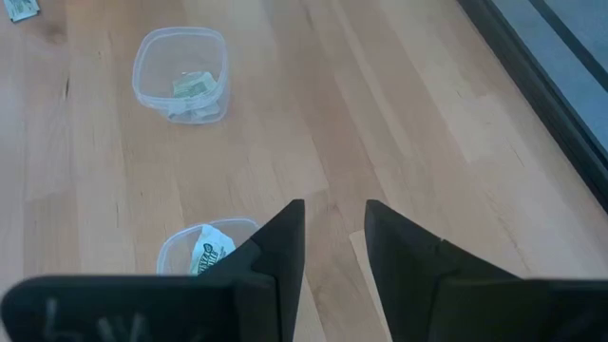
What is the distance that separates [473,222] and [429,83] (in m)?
0.157

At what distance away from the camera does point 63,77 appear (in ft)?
1.115

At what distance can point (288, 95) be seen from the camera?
333 millimetres

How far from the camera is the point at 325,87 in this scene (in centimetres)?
33.7

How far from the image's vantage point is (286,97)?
0.332 metres

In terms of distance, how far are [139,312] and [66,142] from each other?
35.7 centimetres

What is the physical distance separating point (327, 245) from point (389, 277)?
0.195m

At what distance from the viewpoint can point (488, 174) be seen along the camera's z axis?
0.301 meters

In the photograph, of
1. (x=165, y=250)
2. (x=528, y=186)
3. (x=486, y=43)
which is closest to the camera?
(x=165, y=250)

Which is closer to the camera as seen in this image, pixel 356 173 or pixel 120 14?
pixel 356 173

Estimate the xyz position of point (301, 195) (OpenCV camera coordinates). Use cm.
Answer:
(-0.2, 2.2, 29.1)

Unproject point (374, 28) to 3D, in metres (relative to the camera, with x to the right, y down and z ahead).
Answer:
(0.086, -0.172, 0.370)

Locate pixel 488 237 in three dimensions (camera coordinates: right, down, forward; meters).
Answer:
(0.167, 0.060, 0.277)

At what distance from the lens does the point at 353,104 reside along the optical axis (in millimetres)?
330

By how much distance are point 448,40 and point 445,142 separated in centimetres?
13.9

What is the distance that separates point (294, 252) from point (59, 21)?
0.463 m

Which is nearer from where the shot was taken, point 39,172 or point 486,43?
point 39,172

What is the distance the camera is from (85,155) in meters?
0.304

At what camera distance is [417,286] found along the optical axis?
0.219 feet

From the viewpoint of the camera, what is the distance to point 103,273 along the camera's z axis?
10.34 inches

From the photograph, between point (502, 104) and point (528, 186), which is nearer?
point (528, 186)

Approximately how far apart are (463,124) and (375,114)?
92 mm

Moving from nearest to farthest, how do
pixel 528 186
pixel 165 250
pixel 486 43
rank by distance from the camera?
pixel 165 250
pixel 528 186
pixel 486 43
